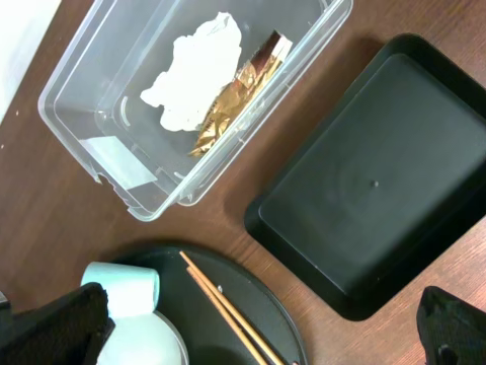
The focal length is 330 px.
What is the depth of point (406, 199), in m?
0.379
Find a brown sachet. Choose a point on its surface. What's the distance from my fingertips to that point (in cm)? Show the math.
Where the fingertips would meet: at (259, 302), depth ≈ 9.5 cm
Brown sachet: at (237, 95), depth ≈ 37.4 cm
Ahead = object depth - fingertip depth = 37.4 - 9.5 = 27.9 cm
Right of the fingertips ≈ -2.6 cm
Down from the fingertips ≈ -13.2 cm
Straight-line distance = √(ahead² + right² + down²) = √(27.9² + (-2.6)² + (-13.2)²) = 31.0 cm
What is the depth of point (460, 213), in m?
0.364
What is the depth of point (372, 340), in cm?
41.6
